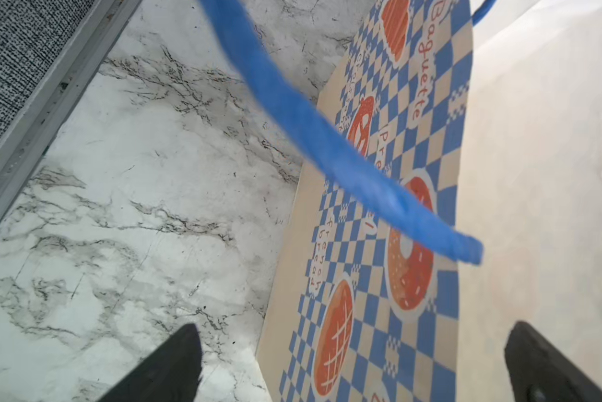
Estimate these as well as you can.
How far is the checkered paper bag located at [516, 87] laterally from where the fingertips are (m)? Roughly is fine. Digits only. Count right as positive.
0.14
Am I supposed to move up or down in my camera frame to point at the checkered paper bag?
up
How far must the end effector move forward until its tips are level with the checkered paper bag (m)? Roughly is fine. Digits only.
0.18
